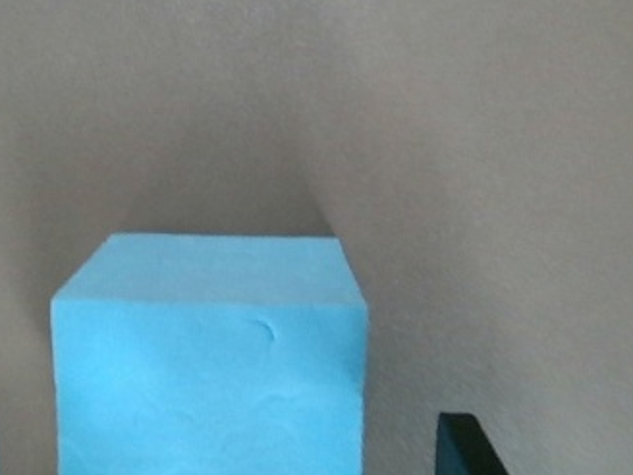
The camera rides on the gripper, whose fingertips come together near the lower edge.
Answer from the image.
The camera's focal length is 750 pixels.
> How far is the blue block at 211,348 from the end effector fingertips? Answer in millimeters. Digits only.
33
